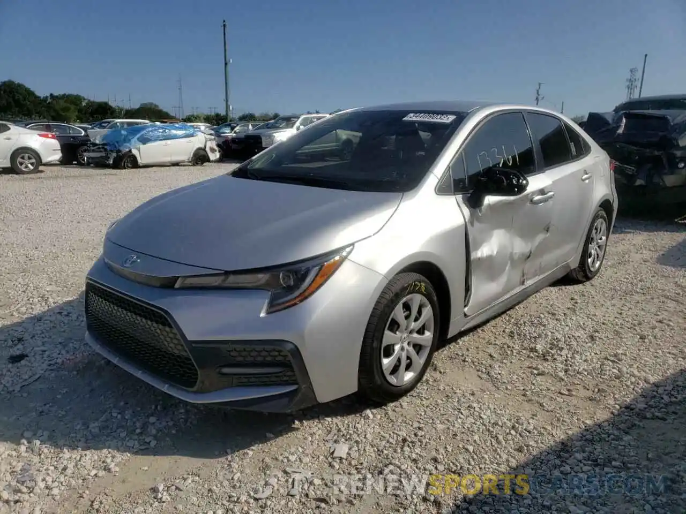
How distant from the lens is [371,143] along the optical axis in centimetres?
378

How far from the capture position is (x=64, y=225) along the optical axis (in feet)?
26.0

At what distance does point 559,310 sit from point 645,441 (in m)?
1.85

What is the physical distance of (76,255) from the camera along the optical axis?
6.14 meters

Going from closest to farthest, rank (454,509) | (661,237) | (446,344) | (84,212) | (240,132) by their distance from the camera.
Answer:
(454,509), (446,344), (661,237), (84,212), (240,132)

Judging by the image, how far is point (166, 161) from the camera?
17.7 m

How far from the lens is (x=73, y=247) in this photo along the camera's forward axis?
6555 millimetres

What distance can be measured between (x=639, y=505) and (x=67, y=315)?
3.96 m

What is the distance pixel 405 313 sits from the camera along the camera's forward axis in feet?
9.97

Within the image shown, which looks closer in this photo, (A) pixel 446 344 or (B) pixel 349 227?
(B) pixel 349 227

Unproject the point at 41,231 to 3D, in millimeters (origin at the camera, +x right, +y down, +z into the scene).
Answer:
(-4025, -340, 7469)

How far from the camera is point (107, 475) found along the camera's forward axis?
8.32ft

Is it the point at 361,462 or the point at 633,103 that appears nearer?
the point at 361,462

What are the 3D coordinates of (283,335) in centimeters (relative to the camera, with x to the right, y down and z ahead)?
(-27, 35, 251)

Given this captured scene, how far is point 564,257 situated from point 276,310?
9.73ft

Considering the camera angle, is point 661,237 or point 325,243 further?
point 661,237

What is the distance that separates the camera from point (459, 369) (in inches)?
141

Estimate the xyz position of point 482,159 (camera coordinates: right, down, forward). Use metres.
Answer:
(0.91, -0.63, 3.63)

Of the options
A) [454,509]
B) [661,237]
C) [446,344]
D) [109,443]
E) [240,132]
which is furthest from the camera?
[240,132]

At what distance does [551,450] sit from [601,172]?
3.22 metres

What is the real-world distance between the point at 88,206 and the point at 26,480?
26.1 ft

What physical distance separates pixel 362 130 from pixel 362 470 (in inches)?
91.3

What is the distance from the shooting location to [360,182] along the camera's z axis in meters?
3.37
